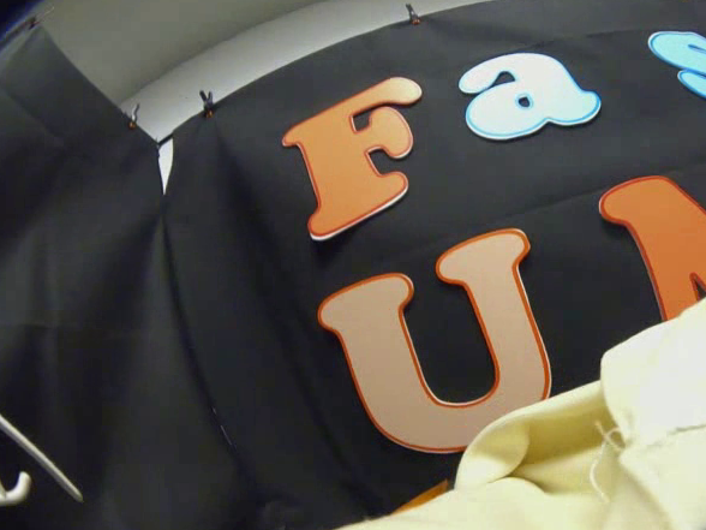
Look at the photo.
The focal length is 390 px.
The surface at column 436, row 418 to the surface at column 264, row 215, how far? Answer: 0.522 m
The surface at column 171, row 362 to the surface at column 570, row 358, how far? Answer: 0.664 m
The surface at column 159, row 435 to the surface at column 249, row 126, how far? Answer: 0.761 m
